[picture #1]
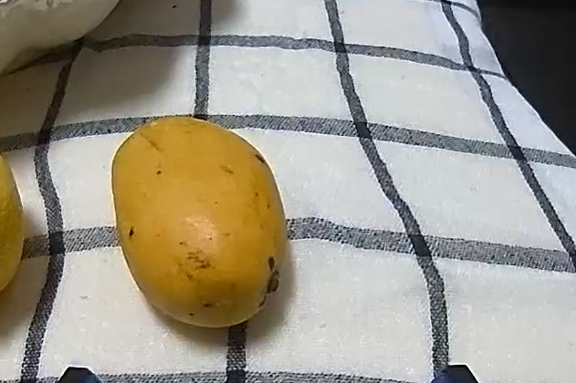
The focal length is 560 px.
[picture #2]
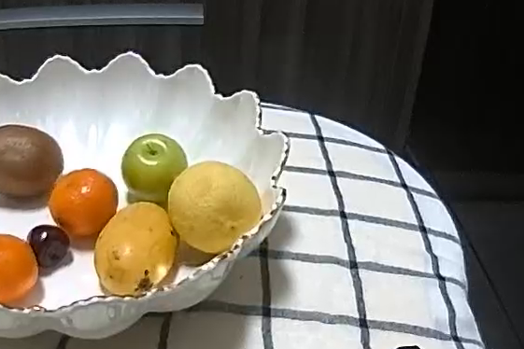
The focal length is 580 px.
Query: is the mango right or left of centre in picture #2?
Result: Left
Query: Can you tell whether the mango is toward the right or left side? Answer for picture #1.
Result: Left
